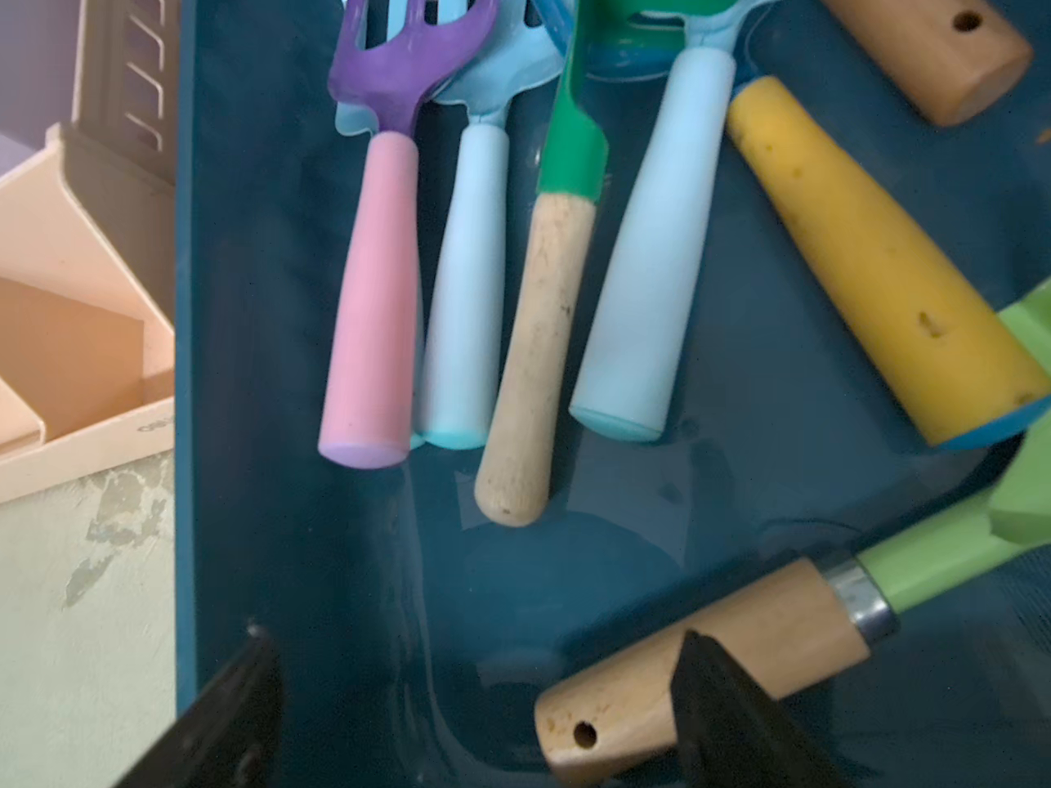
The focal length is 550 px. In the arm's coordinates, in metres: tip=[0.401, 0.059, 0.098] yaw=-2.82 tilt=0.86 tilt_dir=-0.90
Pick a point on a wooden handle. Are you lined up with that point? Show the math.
Wooden handle: pixel (514, 471)
Where the gripper would land, going straight down: (578, 636)
Offset right in the image ≈ -0.010 m
Offset up in the image ≈ 0.041 m
Image right, in the arm's axes = (cos(yaw), sin(yaw)) = (cos(-2.82), sin(-2.82)) = (-0.949, -0.316)
Image up, in the arm's axes = (-sin(yaw), cos(yaw)) = (0.316, -0.949)
Move = offset right × image right + offset up × image up = -0.010 × (-0.949, -0.316) + 0.041 × (0.316, -0.949) = (0.022, -0.036) m
Target = tip + move = (0.401, 0.059) + (0.022, -0.036) = (0.423, 0.023) m
Distance to move = √(0.022² + (-0.036)²) = 0.042 m
Lined up (within 0.02 m)? 0.042 ≥ 0.02, so no
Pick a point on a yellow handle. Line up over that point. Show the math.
Yellow handle: pixel (960, 373)
Where the gripper would land, going straight down: (578, 636)
Offset right in the image ≈ 0.093 m
Offset up in the image ≈ 0.054 m
Image right, in the arm's axes = (cos(yaw), sin(yaw)) = (cos(-2.82), sin(-2.82)) = (-0.949, -0.316)
Image up, in the arm's axes = (-sin(yaw), cos(yaw)) = (0.316, -0.949)
Move = offset right × image right + offset up × image up = 0.093 × (-0.949, -0.316) + 0.054 × (0.316, -0.949) = (-0.071, -0.081) m
Target = tip + move = (0.401, 0.059) + (-0.071, -0.081) = (0.330, -0.022) m
Distance to move = √((-0.071)² + (-0.081)²) = 0.108 m
Lined up before moving (within 0.02 m)? 0.108 ≥ 0.02, so no
